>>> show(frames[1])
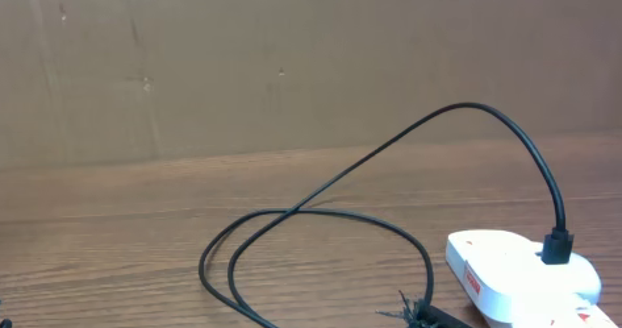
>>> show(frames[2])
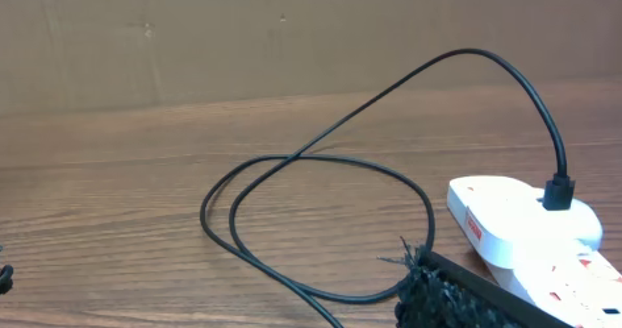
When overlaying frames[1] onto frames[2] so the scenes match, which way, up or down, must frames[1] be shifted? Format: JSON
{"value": "up"}
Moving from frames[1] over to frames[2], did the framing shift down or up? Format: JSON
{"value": "down"}
